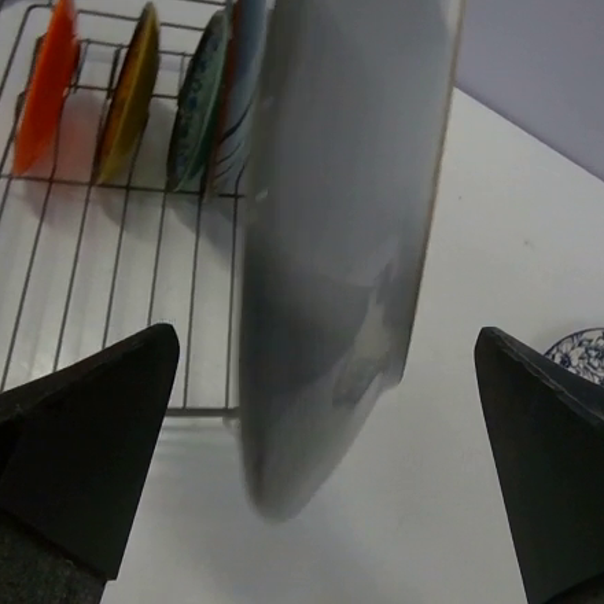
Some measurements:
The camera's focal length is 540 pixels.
Based on the image, should the gripper go left or right to retreat from the rack seen at (25, 273)? right
If the gripper moves 8 cm forward, will its fingertips undershoot the rack seen at (25, 273)? Answer yes or no. Yes
